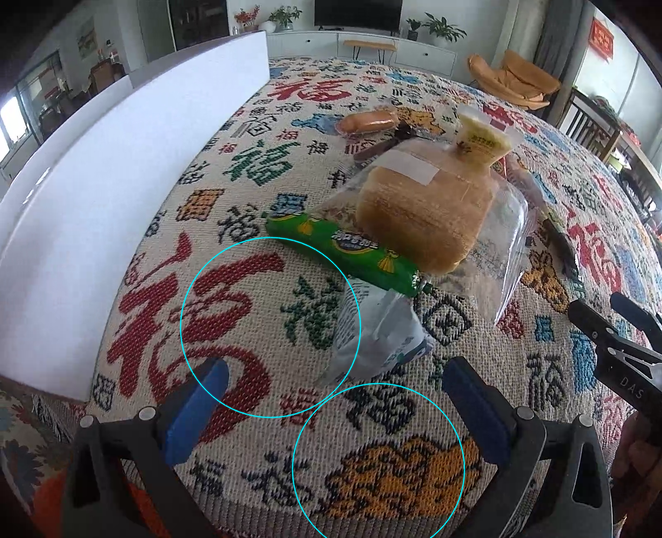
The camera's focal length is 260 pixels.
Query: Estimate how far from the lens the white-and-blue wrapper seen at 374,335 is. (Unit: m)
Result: 0.093 meters
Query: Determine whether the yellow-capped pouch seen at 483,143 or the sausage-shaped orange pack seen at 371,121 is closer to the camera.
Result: the yellow-capped pouch
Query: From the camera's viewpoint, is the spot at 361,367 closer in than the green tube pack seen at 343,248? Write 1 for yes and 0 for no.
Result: 1
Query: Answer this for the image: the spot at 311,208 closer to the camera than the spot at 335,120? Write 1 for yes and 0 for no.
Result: 1
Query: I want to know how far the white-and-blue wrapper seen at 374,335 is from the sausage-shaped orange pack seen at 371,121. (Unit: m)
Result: 0.222 meters
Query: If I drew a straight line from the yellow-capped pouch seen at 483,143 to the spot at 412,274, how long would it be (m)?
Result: 0.097 meters
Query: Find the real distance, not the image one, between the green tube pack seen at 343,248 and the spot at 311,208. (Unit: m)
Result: 0.056 meters
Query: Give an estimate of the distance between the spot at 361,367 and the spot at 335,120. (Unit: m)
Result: 0.252 meters
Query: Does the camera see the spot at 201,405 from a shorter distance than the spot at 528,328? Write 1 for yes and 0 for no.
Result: 1
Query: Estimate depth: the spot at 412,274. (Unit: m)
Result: 0.127 meters
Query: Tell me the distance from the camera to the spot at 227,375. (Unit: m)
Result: 0.104 meters
